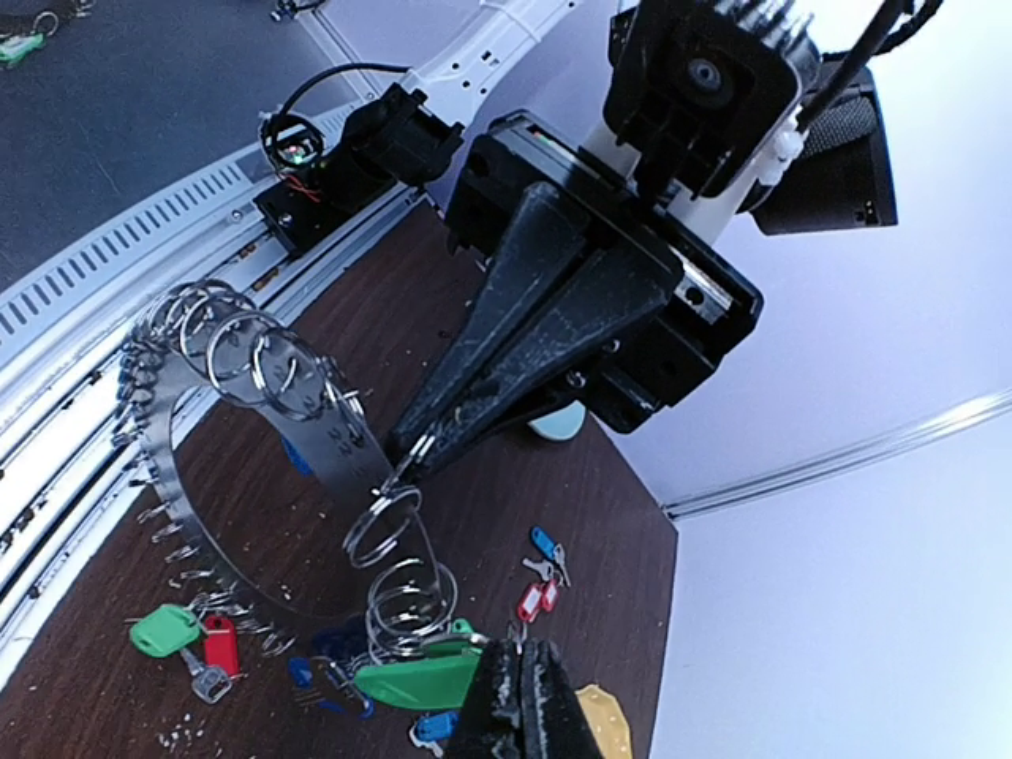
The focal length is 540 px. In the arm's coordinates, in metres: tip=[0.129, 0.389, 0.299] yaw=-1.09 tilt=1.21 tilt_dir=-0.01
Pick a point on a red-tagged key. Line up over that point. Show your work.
Red-tagged key: pixel (219, 644)
Where the gripper would land: (147, 632)
Error right in the image ≈ 0.048 m
Error up in the image ≈ 0.002 m
Image right, in the arm's axes = (cos(yaw), sin(yaw)) = (cos(-1.09), sin(-1.09)) = (0.462, -0.887)
Image up, in the arm's axes = (-sin(yaw), cos(yaw)) = (0.887, 0.462)
Move = error right * image right + error up * image up = 0.048 * (0.462, -0.887) + 0.002 * (0.887, 0.462) = (0.024, -0.042) m
New position = tip + move = (0.129, 0.389) + (0.024, -0.042) = (0.153, 0.347) m
Distance to move = sqrt(0.024^2 + (-0.042)^2) = 0.048 m
Lined up already (within 0.02 m)? 0.048 >= 0.02, so no
